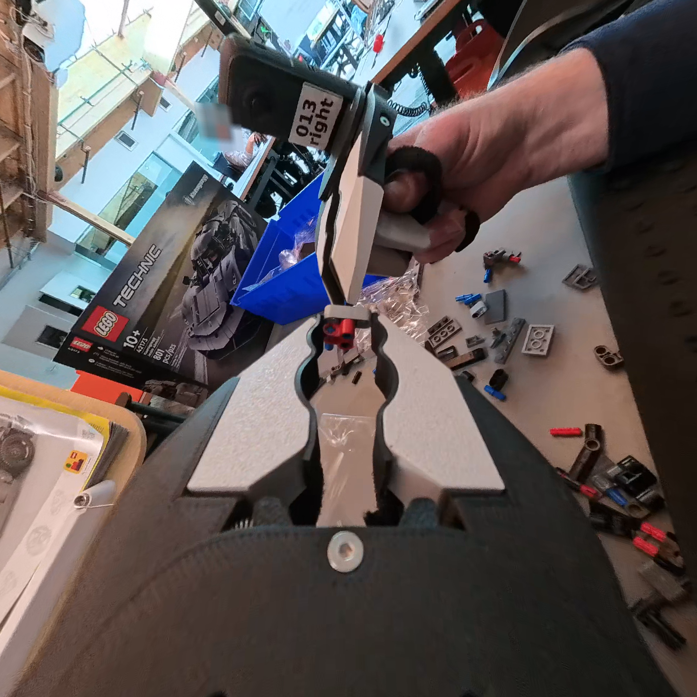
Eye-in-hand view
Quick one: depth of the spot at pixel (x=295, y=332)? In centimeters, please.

11.7 cm from the camera.

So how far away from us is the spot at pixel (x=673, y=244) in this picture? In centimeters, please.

Maybe 16.9 cm.

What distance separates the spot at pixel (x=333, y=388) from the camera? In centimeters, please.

Maybe 36.9 cm.

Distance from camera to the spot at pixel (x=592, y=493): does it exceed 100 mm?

yes

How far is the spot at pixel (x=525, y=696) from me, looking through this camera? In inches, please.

About 1.4 in from the camera.

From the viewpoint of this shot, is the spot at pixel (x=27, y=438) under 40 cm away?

yes

